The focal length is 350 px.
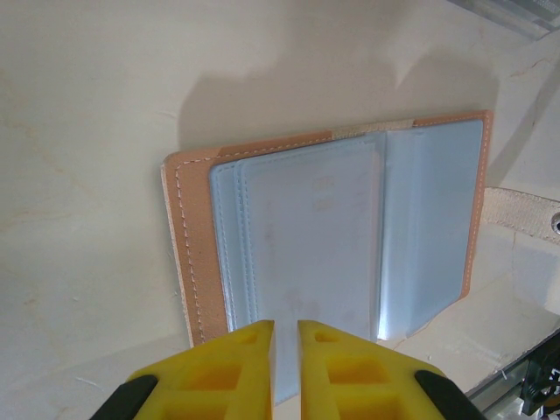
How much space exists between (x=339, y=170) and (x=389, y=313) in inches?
3.05

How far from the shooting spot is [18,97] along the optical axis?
0.244ft

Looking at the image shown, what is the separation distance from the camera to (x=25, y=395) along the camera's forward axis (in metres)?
0.091

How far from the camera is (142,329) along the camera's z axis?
10.3cm

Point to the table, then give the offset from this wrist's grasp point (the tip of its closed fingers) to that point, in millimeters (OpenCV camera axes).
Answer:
(88, 88), offset (-47, -63, -13)

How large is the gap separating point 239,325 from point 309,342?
1.71 inches

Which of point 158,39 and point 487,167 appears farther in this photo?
point 487,167

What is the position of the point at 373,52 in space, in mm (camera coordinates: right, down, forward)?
(34, -57, 124)

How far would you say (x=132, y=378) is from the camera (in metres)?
0.065

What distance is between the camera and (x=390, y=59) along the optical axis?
0.423 feet

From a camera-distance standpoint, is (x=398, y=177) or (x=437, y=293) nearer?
(x=398, y=177)

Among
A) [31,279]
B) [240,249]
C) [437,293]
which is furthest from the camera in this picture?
[437,293]

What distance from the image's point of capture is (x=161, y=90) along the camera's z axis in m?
0.089

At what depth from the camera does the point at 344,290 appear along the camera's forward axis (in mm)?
131

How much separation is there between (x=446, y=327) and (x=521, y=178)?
0.340ft

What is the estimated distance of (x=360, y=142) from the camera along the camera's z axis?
117 millimetres

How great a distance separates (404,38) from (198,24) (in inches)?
3.20

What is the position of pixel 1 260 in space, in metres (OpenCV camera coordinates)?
(-0.066, 0.012, 0.080)
